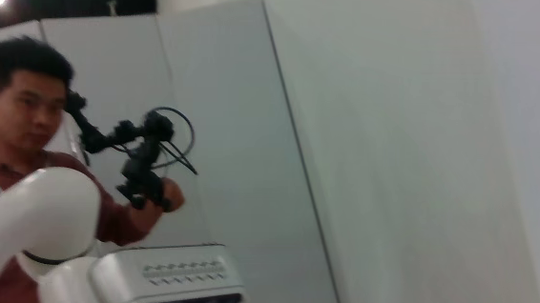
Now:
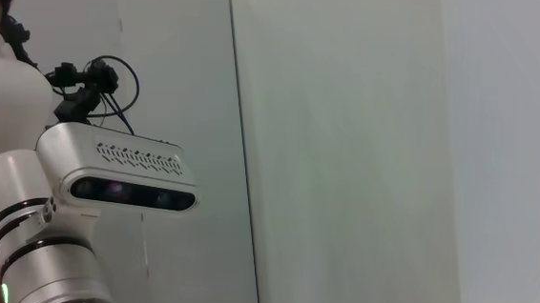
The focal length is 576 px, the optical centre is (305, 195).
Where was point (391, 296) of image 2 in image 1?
[472, 298]
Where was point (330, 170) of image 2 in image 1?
[389, 176]
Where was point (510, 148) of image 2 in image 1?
out of view
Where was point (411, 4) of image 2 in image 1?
[446, 0]
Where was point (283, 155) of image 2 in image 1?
[341, 166]
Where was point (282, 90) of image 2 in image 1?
[330, 101]
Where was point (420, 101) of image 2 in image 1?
[470, 98]
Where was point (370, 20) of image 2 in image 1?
[407, 22]
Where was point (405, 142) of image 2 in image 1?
[461, 141]
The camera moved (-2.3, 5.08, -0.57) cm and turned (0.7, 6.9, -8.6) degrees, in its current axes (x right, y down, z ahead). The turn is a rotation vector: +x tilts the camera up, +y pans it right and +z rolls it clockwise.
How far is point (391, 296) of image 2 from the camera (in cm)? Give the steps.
In image 1: (472, 298)
Lens distortion: small
Corrected for the turn = (472, 298) rotated by (-0.7, -6.9, 8.6) degrees = (382, 321)
Disparity in y = 321 - 296 = 25 px
Pixels from centre = 321 - 195 = 126 px
Depth = (focal length · move down - pixels from centre · move ahead) / disparity = (576 · 5.08 - 126 · (-0.57)) / 25 = (2926.08 - (-71.82)) / 25 = 2997.9 / 25 = 119.9 cm
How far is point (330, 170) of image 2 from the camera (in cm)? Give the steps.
In image 1: (389, 176)
Lens distortion: small
Corrected for the turn = (389, 176) rotated by (-0.7, -6.9, 8.6) degrees = (321, 191)
Disparity in y = 191 - 170 = 21 px
Pixels from centre = 191 - 195 = -4 px
Depth = (focal length · move down - pixels from centre · move ahead) / disparity = (576 · 5.08 - (-4) · (-0.57)) / 21 = (2926.08 - 2.28) / 21 = 2923.8 / 21 = 139.2 cm
